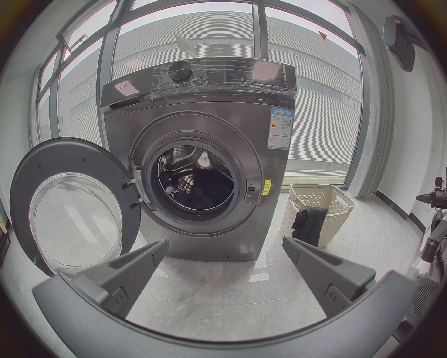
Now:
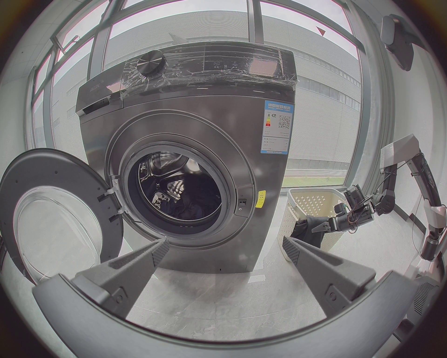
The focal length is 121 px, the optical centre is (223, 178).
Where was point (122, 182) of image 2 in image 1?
[145, 173]
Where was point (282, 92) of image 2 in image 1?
[285, 101]
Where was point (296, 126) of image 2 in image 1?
[299, 126]
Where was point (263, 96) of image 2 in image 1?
[270, 103]
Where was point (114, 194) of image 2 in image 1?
[135, 183]
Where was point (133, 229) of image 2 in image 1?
[149, 217]
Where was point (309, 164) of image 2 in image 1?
[311, 164]
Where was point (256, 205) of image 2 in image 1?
[263, 192]
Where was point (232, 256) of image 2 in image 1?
[239, 243]
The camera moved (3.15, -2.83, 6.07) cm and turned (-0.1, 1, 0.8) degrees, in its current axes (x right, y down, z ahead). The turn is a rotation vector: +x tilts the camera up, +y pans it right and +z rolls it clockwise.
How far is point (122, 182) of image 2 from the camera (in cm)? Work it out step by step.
Match in image 1: (145, 173)
Lens distortion: too large to triangulate
Depth ≈ 29.2 cm
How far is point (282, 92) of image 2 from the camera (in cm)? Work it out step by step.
Match in image 1: (285, 101)
Lens distortion: too large to triangulate
Depth ≈ 19.6 cm
